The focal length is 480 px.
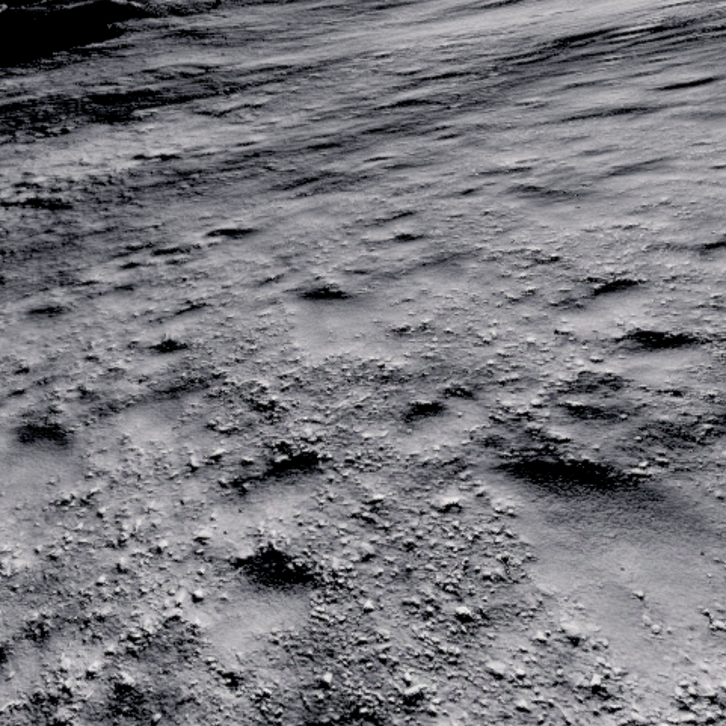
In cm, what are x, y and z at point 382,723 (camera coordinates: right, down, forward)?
(10, 206, 275)

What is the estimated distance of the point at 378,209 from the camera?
9332 mm

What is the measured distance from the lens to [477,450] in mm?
4220

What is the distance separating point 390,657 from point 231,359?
405 cm

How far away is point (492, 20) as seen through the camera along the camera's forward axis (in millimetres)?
29043

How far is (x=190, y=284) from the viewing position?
829 centimetres

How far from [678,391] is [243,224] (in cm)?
860

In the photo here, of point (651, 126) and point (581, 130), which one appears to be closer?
point (651, 126)

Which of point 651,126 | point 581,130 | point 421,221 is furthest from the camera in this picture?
point 581,130

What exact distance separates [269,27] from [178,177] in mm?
37213

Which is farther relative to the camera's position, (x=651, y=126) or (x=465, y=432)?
(x=651, y=126)

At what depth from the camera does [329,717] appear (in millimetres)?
2811

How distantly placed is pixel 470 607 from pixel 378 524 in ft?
2.94

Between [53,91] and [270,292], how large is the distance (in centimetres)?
3530

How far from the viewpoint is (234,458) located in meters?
4.66

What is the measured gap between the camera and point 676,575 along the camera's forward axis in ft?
10.4

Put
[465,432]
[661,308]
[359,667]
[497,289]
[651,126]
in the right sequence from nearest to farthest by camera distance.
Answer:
[359,667] → [465,432] → [661,308] → [497,289] → [651,126]

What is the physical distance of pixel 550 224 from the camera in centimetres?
736

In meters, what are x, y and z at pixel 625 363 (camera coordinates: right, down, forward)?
(2.42, 0.00, 4.75)

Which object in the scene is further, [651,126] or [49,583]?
[651,126]

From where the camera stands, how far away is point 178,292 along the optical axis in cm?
814

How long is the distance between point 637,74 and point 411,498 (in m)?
14.1

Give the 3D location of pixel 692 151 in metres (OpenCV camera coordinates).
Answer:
(5.28, -3.42, 8.41)
